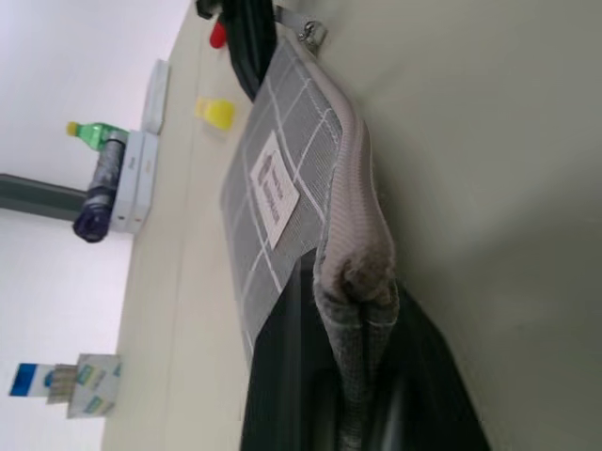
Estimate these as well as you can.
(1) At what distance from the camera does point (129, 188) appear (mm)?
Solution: 607 millimetres
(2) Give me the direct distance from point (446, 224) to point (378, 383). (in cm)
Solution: 6.2 centimetres
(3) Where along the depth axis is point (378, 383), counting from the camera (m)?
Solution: 0.061 metres
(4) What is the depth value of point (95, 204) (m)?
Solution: 0.605 metres
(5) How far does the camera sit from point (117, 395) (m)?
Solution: 0.539 metres
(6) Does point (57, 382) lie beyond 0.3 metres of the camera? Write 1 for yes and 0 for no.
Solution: 1
